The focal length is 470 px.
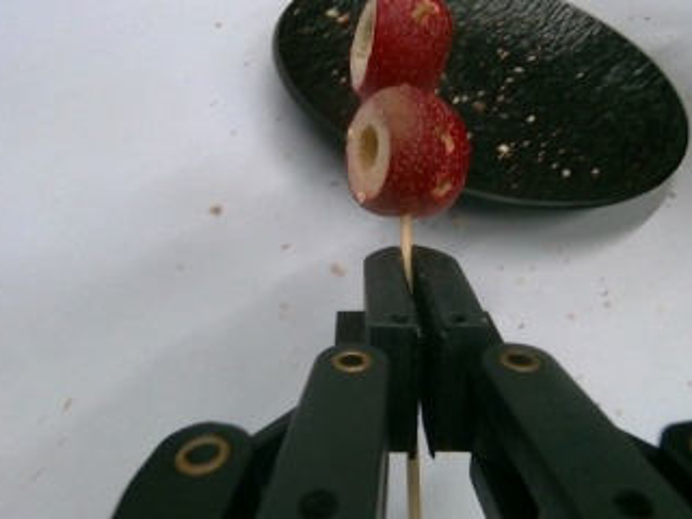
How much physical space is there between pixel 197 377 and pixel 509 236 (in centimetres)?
13.2

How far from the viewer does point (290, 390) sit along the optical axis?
0.472ft

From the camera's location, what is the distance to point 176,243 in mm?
173

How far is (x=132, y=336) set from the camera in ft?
0.49

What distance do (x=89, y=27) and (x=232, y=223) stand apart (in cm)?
16.3

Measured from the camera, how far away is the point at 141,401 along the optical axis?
0.14 m

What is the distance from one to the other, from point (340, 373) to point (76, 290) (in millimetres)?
127

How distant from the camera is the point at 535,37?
0.28 metres

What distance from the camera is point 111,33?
0.25m

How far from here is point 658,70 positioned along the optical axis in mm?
251

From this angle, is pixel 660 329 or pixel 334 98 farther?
pixel 334 98

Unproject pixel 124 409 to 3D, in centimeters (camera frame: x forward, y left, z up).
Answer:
(13.5, 6.4, -4.3)

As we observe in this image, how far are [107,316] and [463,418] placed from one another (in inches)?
4.89

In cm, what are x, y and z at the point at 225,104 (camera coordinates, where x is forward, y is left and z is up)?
(22.6, 5.8, 7.5)

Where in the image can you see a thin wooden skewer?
(405, 232)

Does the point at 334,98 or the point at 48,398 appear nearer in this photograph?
the point at 48,398

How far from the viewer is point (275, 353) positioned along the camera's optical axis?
5.94 inches

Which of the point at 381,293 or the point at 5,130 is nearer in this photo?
the point at 381,293
